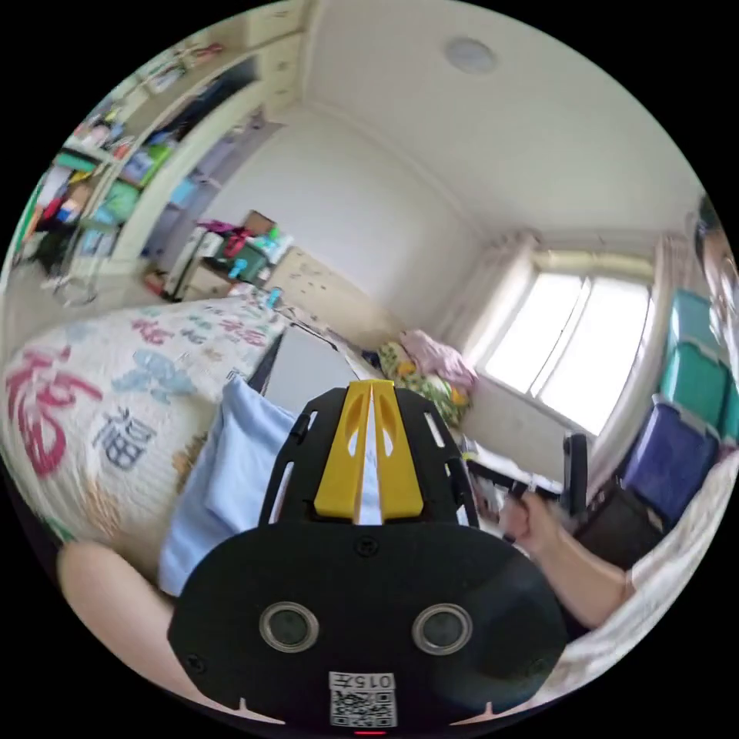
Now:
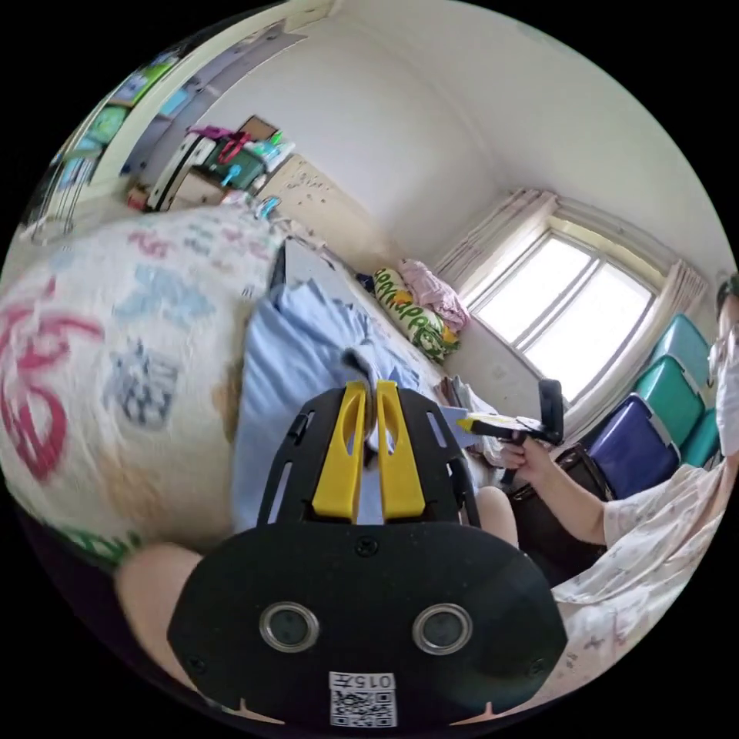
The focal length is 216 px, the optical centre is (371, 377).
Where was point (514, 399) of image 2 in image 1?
[536, 448]
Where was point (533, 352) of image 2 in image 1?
[547, 394]
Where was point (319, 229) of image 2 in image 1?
[322, 314]
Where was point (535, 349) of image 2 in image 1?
[548, 390]
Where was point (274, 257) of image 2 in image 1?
[270, 343]
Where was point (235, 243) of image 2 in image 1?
[231, 332]
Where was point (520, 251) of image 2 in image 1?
[513, 298]
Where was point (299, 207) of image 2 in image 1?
[302, 295]
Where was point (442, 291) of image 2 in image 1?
[443, 355]
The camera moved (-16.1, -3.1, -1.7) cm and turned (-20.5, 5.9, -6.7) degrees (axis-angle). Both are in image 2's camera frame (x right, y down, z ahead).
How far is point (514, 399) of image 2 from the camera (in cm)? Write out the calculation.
In image 1: (536, 448)
Lens distortion: too large to triangulate
Depth ~ 222.5 cm
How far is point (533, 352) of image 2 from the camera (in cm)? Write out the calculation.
In image 1: (547, 394)
Lens distortion: too large to triangulate
Depth ~ 250.1 cm
